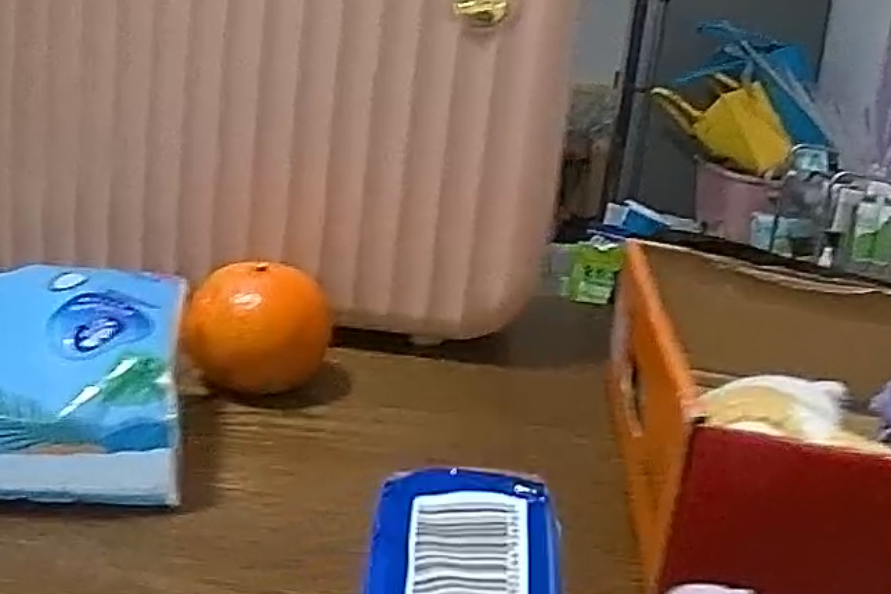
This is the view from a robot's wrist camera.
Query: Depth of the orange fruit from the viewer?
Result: 42.6 cm
